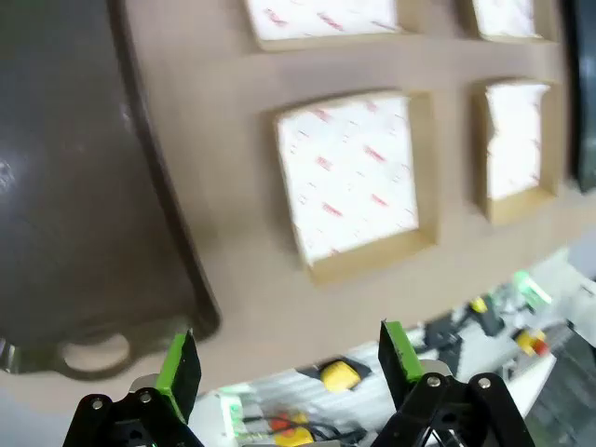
Ranking the surface at <211, 345> and the surface at <386, 400> by distance from the camera, which comes out farther? the surface at <386, 400>
Ranking the surface at <511, 316> and the surface at <473, 133> by distance from the camera, which comes out farther? the surface at <511, 316>
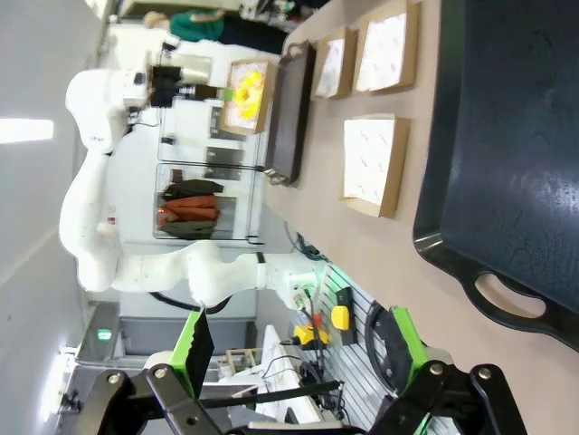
Ranking the surface at <107, 58> and the surface at <565, 144> by distance from the camera, which comes out farther? the surface at <107, 58>
Ranking the surface at <116, 353> and the surface at <14, 294> by distance from the camera, which comes out farther? the surface at <116, 353>
